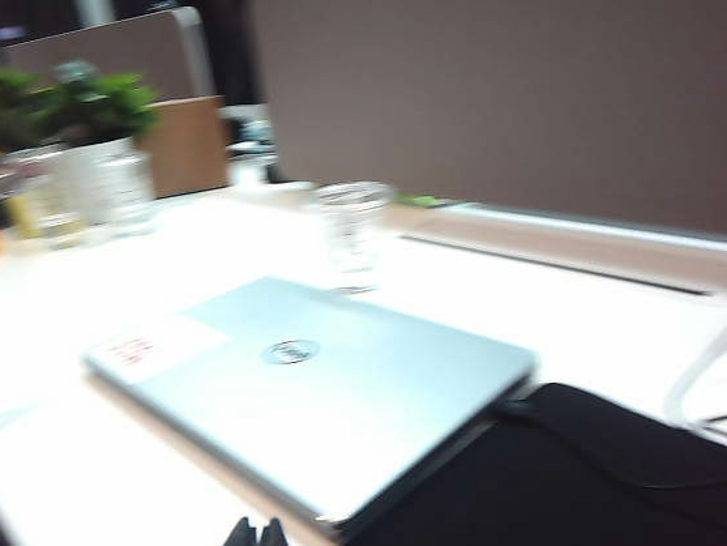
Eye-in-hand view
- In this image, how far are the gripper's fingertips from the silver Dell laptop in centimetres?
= 32.3
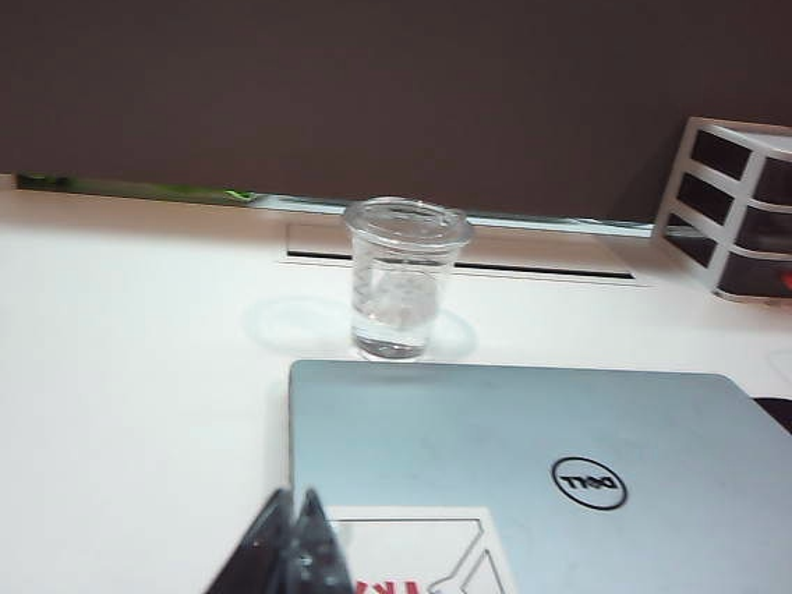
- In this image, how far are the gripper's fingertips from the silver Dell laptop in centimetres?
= 31.1
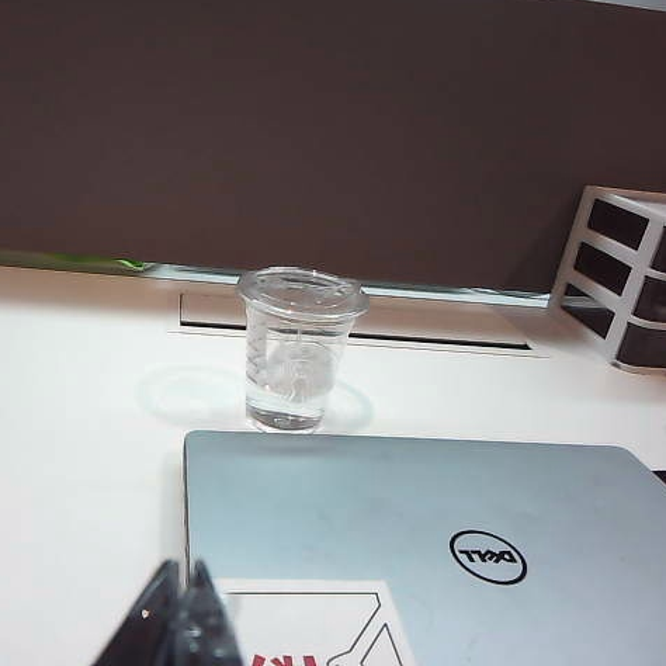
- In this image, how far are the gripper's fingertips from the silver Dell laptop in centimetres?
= 31.2
